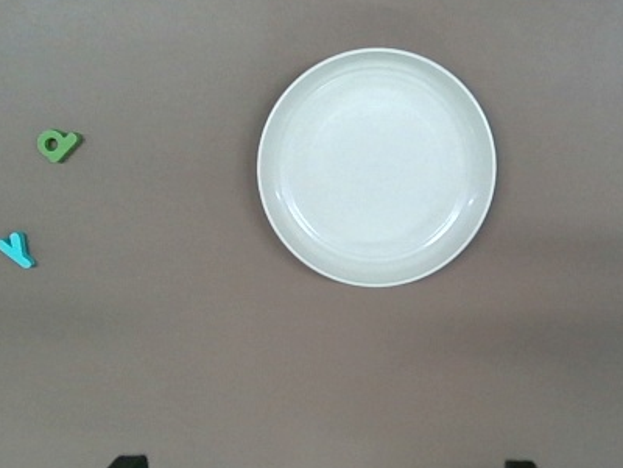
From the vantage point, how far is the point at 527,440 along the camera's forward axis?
569 millimetres

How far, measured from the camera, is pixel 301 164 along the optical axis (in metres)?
0.520

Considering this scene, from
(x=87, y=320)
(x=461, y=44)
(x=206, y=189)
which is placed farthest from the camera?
(x=87, y=320)

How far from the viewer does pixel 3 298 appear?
0.576 m

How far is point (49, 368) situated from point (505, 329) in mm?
431

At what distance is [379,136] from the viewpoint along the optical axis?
51.1 centimetres

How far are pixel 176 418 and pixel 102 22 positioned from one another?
361 mm

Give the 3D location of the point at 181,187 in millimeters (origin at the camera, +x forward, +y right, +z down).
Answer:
(540, -112, -40)

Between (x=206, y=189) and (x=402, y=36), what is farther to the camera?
(x=206, y=189)

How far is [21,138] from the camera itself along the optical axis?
0.539 m

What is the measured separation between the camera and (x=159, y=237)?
1.810 feet

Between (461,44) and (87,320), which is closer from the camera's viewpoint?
(461,44)

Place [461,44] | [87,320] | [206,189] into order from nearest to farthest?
[461,44] < [206,189] < [87,320]

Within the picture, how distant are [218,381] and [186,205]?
17.0 cm

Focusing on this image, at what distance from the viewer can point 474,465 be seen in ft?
1.900

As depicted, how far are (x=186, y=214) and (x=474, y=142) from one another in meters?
0.257

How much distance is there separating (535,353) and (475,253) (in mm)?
115

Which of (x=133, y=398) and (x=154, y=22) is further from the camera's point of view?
(x=133, y=398)

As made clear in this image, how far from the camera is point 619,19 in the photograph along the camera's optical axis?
47.9cm

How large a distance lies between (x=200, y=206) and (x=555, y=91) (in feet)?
1.055

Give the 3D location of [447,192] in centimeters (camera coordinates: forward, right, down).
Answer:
(51.6, 11.9, -3.6)

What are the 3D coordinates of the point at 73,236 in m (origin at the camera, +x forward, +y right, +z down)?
(0.557, -0.209, 0.003)

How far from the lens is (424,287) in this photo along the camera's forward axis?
0.542 m
